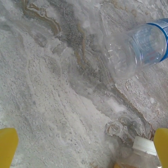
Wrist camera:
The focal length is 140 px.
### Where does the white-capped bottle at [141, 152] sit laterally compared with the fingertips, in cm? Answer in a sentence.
The left-right offset of the white-capped bottle at [141, 152] with respect to the end effector is 7.5 cm right.

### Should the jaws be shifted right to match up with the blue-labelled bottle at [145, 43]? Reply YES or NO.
YES

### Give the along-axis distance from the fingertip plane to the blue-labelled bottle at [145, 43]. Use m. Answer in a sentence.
For the fingertips to be even with the blue-labelled bottle at [145, 43], the arm must advance 0.113 m.

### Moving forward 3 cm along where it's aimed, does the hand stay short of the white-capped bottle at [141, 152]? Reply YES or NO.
YES

